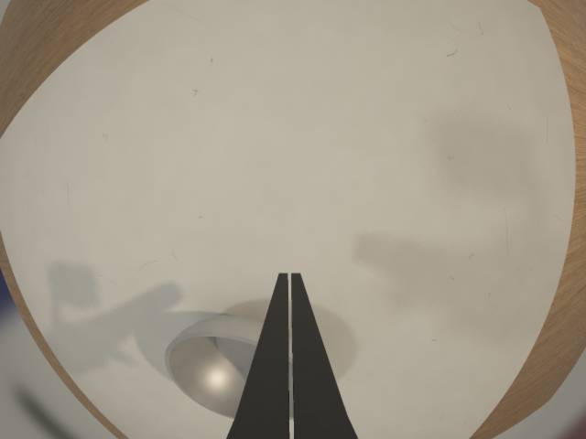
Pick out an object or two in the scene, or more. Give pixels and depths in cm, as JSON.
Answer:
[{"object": "bowl", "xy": [218, 361], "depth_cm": 14.5}]

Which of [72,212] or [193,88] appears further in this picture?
[72,212]

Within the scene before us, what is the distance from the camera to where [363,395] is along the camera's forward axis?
0.521ft

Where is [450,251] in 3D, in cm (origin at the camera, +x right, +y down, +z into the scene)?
(9.8, 2.0, 12.3)

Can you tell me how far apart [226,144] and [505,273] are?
0.21 meters

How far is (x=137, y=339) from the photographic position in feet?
0.53

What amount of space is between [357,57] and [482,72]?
0.282ft

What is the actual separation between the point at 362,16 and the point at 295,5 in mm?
38

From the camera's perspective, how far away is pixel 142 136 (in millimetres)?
118

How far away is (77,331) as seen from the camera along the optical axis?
177 mm

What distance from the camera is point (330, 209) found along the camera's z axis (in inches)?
4.79

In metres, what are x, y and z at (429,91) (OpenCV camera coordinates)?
(0.076, -0.071, 0.101)

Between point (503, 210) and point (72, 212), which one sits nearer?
point (503, 210)

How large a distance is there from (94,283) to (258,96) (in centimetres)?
20.3

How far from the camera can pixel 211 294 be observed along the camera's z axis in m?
0.14

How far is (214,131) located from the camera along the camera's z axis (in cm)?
11.5

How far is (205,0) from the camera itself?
9.3cm
